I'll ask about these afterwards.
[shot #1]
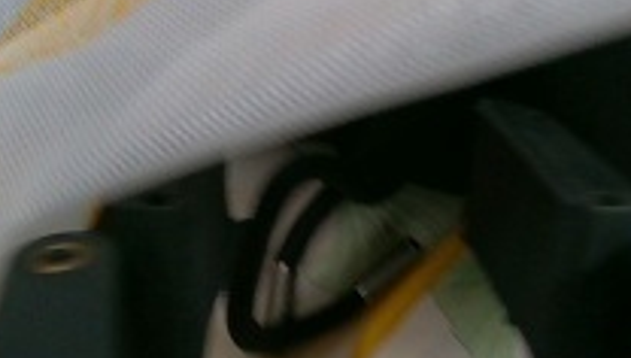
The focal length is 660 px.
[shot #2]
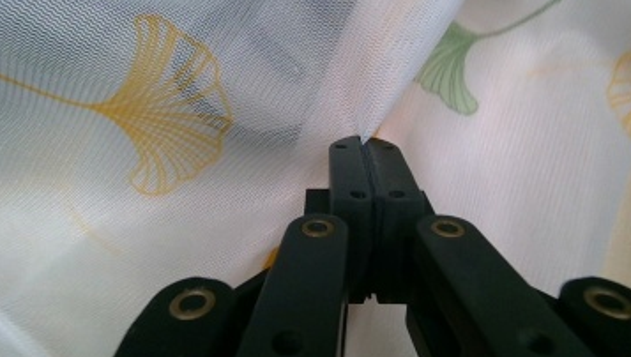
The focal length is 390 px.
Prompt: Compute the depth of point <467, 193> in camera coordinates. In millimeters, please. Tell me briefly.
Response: Roughly 122 millimetres.

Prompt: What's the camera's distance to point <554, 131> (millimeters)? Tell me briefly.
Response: Around 130 millimetres.

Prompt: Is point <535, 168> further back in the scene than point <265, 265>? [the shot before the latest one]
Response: No.

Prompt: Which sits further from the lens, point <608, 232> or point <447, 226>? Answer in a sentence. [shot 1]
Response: The farther one is point <447, 226>.

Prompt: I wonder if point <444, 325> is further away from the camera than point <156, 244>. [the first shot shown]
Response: Yes.

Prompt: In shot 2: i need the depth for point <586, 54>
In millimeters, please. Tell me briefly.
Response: Maybe 136 millimetres.

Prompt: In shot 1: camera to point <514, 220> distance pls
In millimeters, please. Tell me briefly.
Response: Close to 88 millimetres.

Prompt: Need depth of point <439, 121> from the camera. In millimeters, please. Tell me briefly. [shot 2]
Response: 126 millimetres.

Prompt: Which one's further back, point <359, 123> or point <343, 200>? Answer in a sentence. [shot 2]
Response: Point <359, 123> is farther.

